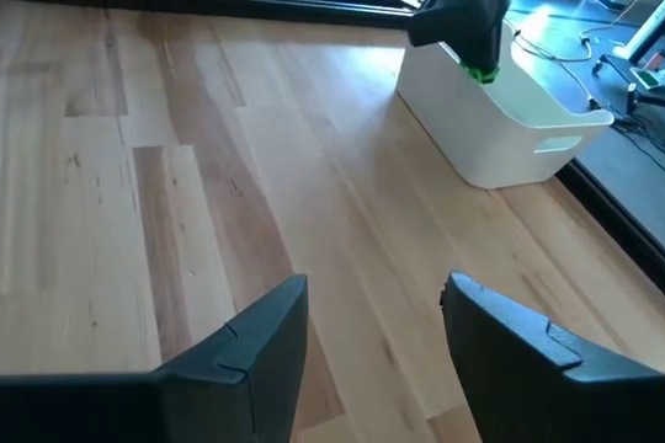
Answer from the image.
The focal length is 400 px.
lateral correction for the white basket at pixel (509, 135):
right
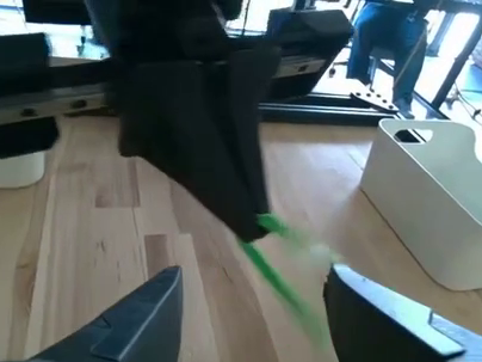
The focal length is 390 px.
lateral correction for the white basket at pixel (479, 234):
right
